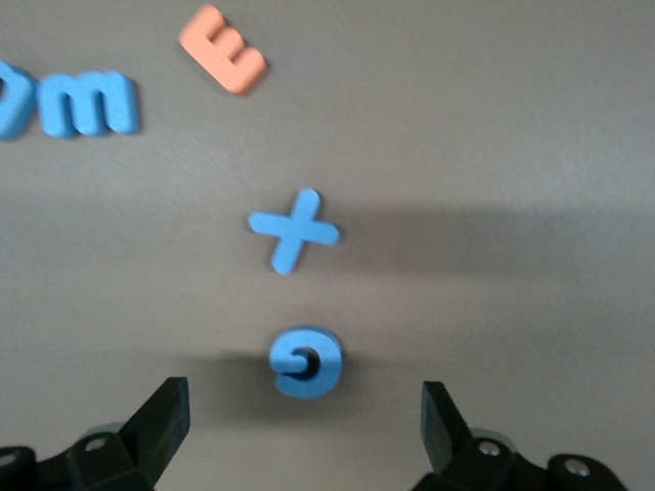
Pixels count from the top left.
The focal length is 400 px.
Is the blue letter at (72, 102) skinnier than 0.06 m? Reply YES or NO.
YES
Is the blue plus at (297, 229) to the left or right of the blue letter at (72, 102) in the image?
Right
Which is it in the photo: is the blue plus at (297, 229) up or down from the blue letter at (72, 102)?
Down
